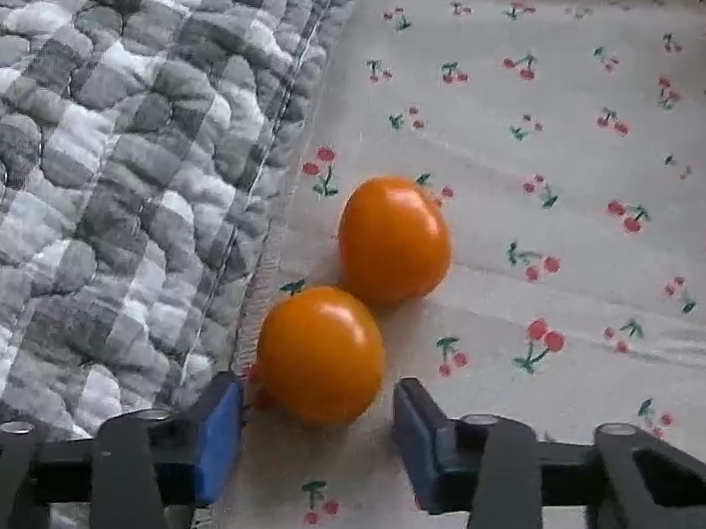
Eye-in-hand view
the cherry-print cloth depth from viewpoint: 20 centimetres.
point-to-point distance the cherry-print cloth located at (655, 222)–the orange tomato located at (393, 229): 11 centimetres.
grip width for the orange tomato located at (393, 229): 3 centimetres.
